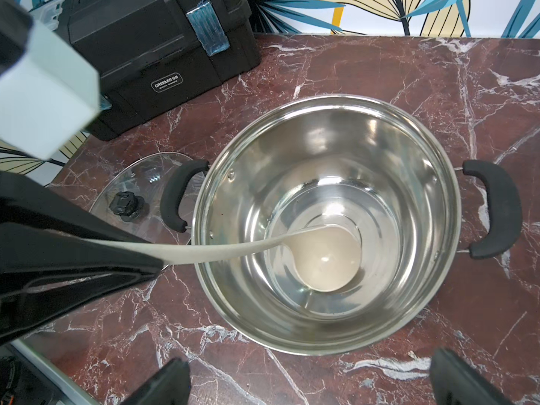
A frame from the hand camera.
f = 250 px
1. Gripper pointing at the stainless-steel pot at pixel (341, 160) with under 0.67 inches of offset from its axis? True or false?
False.
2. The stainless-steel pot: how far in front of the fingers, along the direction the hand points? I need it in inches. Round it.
11 inches.
